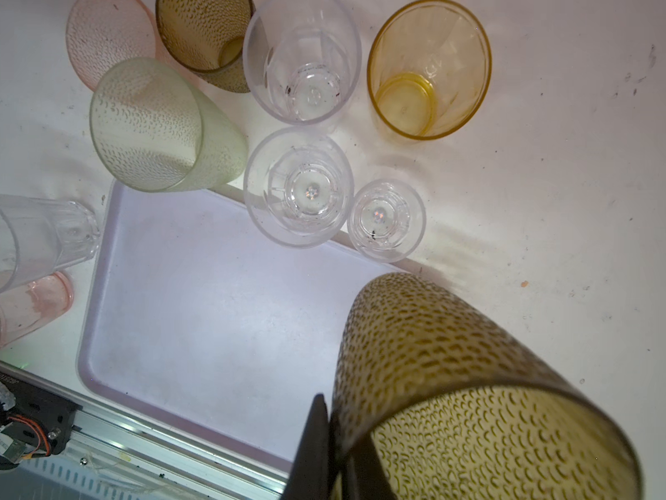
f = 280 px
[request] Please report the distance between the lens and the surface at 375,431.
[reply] around 0.113 m
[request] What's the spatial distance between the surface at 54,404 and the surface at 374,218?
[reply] around 0.450 m
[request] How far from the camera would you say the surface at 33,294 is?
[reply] around 0.287 m
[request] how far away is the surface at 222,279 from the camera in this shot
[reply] around 0.315 m
